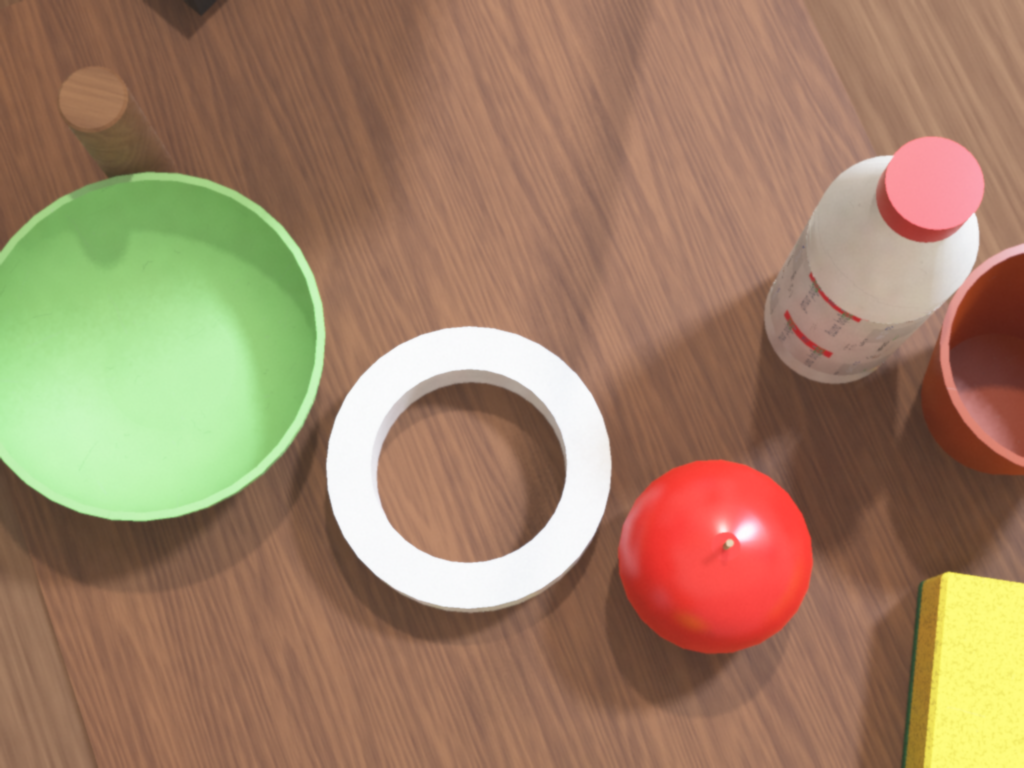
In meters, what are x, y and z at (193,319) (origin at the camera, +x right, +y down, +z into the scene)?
(-0.130, -0.026, 0.610)

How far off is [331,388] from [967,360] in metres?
0.257

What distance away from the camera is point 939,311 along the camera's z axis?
0.612 meters

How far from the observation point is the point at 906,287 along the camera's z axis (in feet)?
1.605

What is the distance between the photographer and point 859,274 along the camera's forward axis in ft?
1.614

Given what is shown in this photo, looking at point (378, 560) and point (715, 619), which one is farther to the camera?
point (378, 560)

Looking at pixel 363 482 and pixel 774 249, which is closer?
pixel 363 482

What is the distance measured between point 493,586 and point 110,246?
207 millimetres

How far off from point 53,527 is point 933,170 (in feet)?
1.187

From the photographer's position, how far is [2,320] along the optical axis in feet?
1.916

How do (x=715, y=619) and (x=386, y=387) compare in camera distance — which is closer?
(x=715, y=619)

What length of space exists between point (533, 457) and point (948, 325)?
169 millimetres

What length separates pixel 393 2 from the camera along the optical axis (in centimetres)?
64.4

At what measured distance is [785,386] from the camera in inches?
23.84

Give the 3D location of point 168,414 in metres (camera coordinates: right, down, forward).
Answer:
(-0.138, 0.012, 0.601)

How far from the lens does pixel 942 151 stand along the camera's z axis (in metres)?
0.460

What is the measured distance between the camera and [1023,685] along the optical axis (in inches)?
21.40
